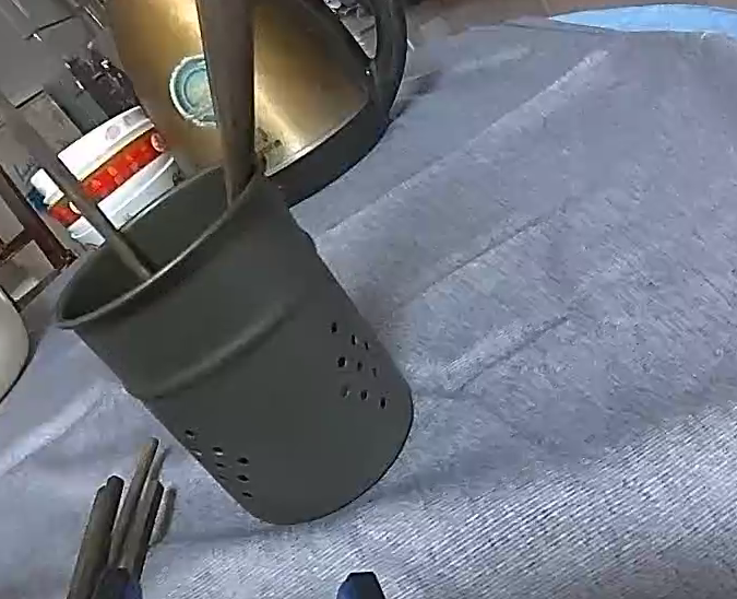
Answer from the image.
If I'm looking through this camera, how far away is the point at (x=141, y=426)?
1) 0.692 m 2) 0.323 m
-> 2) 0.323 m
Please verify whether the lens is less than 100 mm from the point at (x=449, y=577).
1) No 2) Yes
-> 1) No
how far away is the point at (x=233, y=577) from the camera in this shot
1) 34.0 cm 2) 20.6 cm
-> 2) 20.6 cm
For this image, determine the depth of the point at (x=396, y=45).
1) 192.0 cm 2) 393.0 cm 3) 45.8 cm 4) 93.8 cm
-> 3) 45.8 cm
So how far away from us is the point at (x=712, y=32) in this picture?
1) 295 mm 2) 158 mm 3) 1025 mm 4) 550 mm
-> 1) 295 mm
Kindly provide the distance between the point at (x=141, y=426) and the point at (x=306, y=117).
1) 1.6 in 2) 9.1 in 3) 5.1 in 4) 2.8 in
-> 2) 9.1 in
